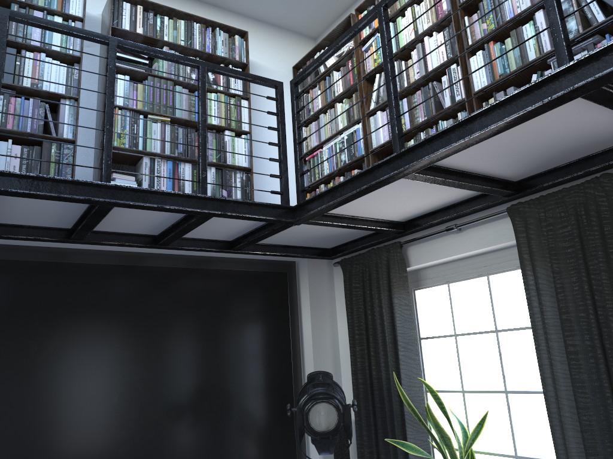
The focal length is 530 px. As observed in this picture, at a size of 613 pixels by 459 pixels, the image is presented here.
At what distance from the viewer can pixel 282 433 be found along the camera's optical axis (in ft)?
12.6

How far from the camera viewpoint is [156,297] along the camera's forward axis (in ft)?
11.9

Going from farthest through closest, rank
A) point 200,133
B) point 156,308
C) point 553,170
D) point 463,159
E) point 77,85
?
1. point 156,308
2. point 77,85
3. point 200,133
4. point 553,170
5. point 463,159

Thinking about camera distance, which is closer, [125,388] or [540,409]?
[540,409]

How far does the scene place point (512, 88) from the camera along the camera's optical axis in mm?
2743

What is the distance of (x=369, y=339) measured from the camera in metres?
3.75

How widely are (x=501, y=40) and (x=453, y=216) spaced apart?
3.42 ft

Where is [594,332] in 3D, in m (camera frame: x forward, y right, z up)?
(2.40, 1.31, -0.56)

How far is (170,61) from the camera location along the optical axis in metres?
3.00

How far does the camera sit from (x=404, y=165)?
7.89 feet

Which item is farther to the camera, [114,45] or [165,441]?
[165,441]

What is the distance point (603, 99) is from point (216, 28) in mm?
2998

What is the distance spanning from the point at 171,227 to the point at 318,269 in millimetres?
1394

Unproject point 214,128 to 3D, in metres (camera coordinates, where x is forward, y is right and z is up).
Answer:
(3.81, -0.66, 0.57)

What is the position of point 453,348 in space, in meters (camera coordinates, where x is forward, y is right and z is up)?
(3.41, 0.95, -0.90)

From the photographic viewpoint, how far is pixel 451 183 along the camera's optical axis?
2646 millimetres

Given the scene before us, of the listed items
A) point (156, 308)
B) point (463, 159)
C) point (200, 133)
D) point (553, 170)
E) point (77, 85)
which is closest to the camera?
point (463, 159)

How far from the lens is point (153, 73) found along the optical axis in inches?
142

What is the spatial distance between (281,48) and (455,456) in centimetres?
347

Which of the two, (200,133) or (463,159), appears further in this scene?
(200,133)

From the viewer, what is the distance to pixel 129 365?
11.2ft

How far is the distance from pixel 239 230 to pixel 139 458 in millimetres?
1548

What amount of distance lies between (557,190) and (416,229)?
3.19ft
